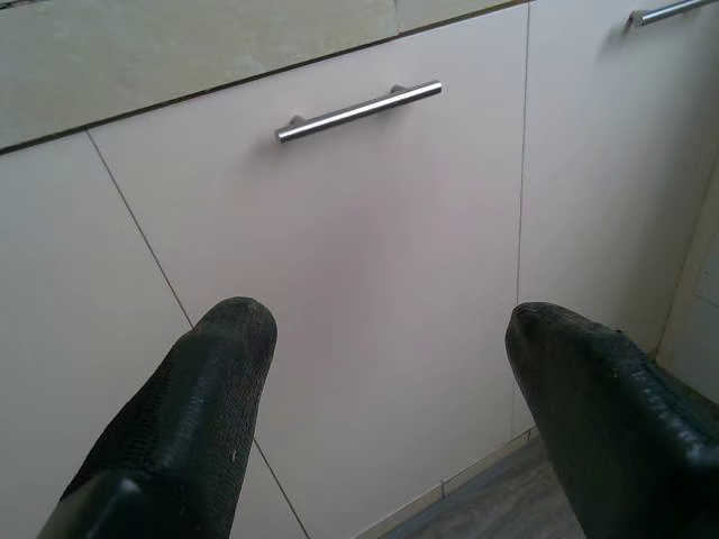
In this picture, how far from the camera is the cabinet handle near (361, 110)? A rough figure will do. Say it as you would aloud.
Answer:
Three hundred forty-eight millimetres.
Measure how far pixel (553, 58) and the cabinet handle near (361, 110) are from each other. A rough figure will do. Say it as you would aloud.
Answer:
Two hundred thirty-six millimetres.
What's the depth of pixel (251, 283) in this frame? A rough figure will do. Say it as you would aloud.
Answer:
Four hundred seventeen millimetres.
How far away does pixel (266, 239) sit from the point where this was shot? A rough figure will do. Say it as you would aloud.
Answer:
Four hundred two millimetres.
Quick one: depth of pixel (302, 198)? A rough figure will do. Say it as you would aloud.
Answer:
Three hundred ninety-seven millimetres.
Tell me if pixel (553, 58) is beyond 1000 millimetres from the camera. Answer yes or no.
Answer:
No.
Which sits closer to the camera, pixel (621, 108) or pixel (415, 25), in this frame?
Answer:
Pixel (415, 25).
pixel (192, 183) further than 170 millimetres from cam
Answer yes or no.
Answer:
Yes.
